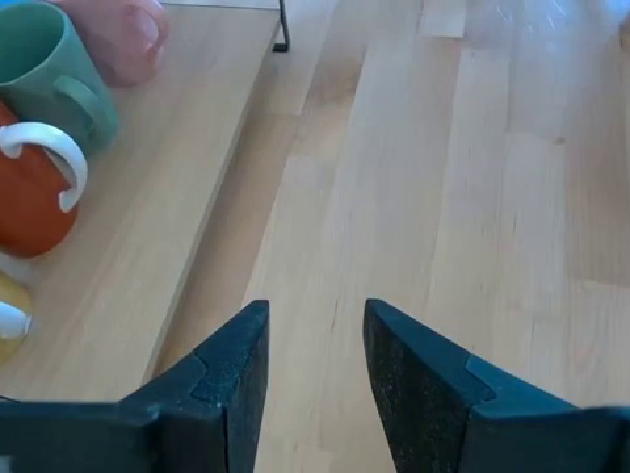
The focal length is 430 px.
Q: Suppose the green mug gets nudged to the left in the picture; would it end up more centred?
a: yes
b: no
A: b
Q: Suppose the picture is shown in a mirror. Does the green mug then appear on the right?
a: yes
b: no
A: a
